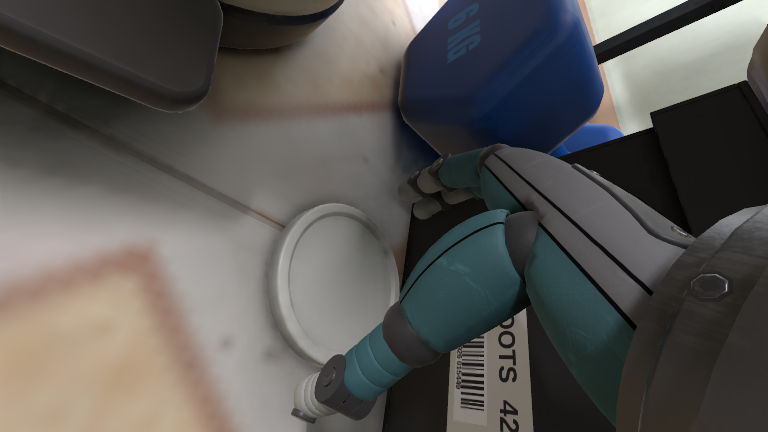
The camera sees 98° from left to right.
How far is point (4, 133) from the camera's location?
9.8 centimetres

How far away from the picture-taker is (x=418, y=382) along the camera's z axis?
17.8cm

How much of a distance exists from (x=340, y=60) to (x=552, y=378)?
21.8 cm

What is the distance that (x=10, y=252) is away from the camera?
0.093 metres

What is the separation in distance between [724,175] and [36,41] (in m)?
0.219

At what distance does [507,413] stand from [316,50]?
0.222m

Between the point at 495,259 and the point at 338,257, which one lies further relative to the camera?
the point at 338,257

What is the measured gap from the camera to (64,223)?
0.103 meters

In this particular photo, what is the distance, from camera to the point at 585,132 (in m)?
0.355

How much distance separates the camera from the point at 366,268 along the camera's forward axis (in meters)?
0.189

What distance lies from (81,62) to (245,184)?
76 millimetres

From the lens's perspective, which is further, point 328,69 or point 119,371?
point 328,69

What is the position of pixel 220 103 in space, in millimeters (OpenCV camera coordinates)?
(-75, -51, 152)

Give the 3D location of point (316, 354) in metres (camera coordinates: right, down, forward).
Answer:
(-0.030, 0.062, 0.149)

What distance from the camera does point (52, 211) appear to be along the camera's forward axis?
0.102m

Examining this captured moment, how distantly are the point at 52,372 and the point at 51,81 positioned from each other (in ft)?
0.296

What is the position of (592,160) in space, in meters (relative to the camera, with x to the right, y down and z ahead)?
(0.109, -0.029, 0.174)

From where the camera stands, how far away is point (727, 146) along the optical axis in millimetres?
134

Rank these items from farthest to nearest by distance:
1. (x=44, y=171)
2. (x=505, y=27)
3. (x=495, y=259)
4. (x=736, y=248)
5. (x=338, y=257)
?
(x=505, y=27) → (x=338, y=257) → (x=44, y=171) → (x=495, y=259) → (x=736, y=248)

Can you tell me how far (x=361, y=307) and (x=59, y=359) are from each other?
0.116 m

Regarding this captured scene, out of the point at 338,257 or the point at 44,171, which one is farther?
the point at 338,257

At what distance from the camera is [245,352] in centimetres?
13.5

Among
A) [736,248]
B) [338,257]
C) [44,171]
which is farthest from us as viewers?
[338,257]
